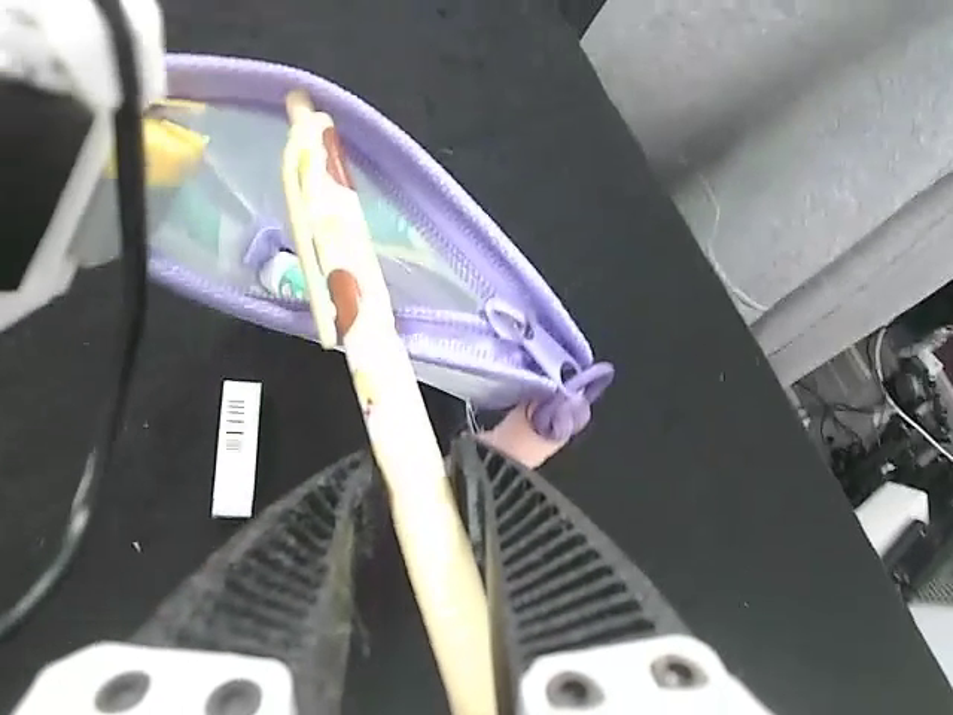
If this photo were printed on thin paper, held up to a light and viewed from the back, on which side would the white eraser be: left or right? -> right
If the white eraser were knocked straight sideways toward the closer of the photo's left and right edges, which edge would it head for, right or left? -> left
